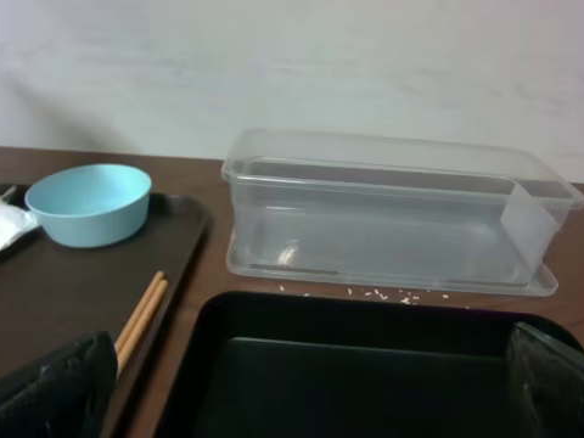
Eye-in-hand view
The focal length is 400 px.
Q1. In the camera image, which side of the light blue bowl at (88, 202) is the gripper on: left or right? Return JSON.
A1. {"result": "right"}

Q2. Does the black tray at (307, 366) have to move farther from or closer to the camera to get to the light blue bowl at (88, 202)? Return JSON.
A2. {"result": "farther"}

Q3. The light blue bowl at (88, 202) is where the black tray at (307, 366) has to end up. Which way does it move, left or right? Return JSON.
A3. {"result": "left"}

Q4. In the wrist camera image, which vertical direction is the black tray at (307, 366) from the light blue bowl at (88, 202)? Reply with down or up. Return JSON.
A4. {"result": "down"}

